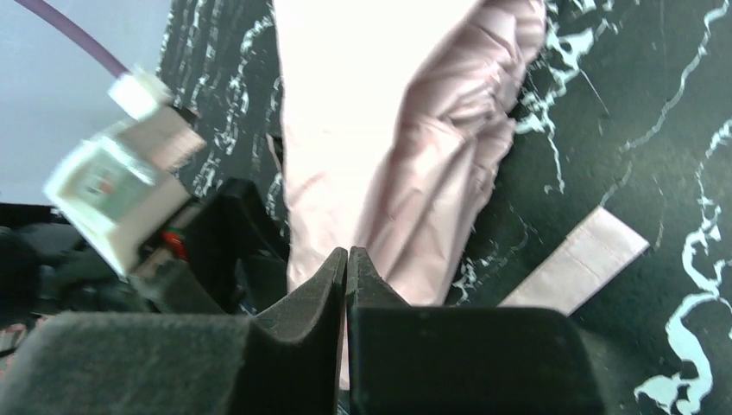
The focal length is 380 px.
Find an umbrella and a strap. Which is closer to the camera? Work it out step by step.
Umbrella: at (414, 156), depth: about 18.8 cm
Strap: at (575, 267), depth: about 21.7 cm
Compare the depths: 18.8 < 21.7
Answer: umbrella
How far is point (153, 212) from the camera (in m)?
0.18
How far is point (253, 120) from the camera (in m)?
0.43
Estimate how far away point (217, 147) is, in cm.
47.2
